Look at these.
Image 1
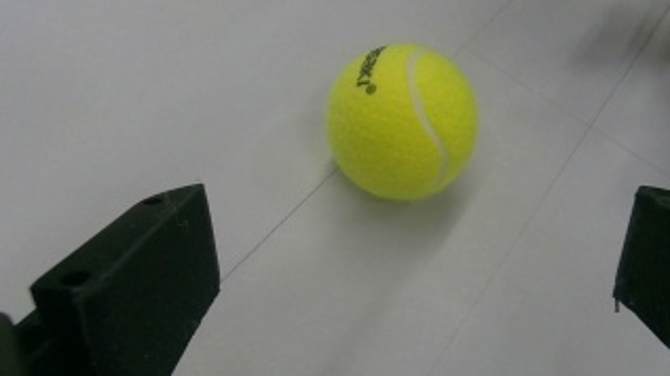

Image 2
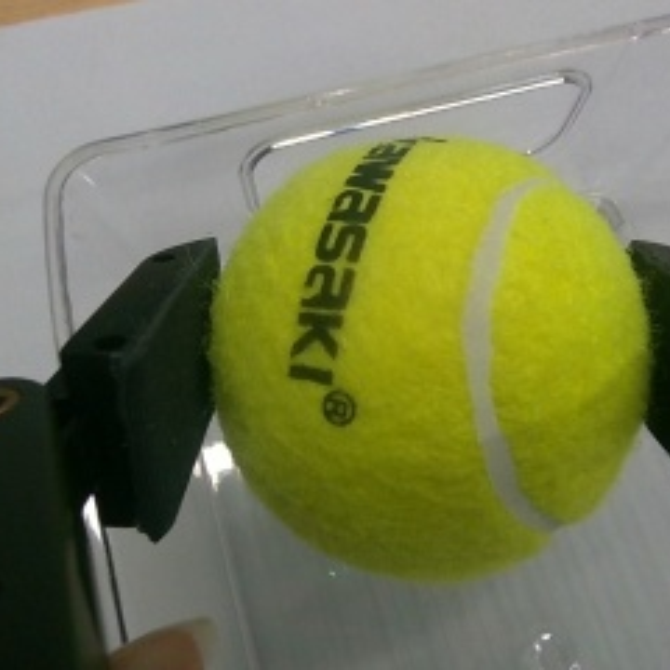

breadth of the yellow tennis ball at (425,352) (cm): 6.7
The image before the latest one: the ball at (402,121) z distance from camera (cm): 17.5
